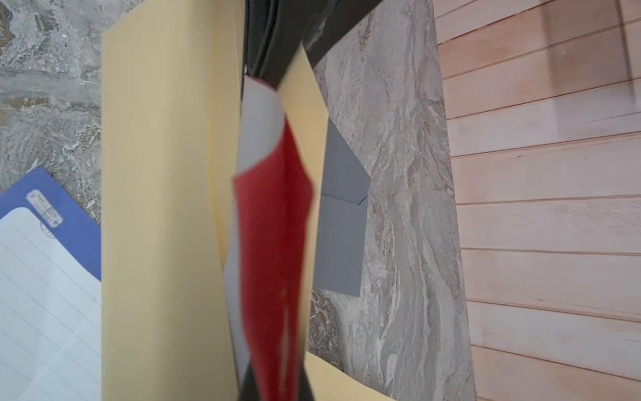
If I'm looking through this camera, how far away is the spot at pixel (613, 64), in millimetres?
roughly 509 mm
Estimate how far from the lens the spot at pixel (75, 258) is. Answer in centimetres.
roughly 20.4 cm
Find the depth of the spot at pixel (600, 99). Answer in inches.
roughly 20.5 in
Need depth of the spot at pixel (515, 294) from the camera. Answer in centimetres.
roughly 58.6 cm
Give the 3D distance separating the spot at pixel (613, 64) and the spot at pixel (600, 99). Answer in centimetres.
roughly 4.6 cm
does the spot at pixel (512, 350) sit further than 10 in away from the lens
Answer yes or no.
yes
